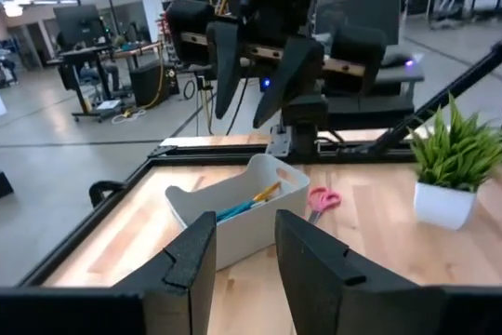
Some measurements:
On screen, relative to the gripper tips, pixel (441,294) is lower.
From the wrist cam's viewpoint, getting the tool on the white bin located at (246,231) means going down.
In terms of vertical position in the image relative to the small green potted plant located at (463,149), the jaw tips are further down.
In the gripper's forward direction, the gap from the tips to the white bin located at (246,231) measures 25.0 centimeters.
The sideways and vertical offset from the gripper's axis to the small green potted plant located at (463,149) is 29.4 centimeters right and 4.7 centimeters down.
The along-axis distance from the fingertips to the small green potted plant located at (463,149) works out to 26.3 centimeters.
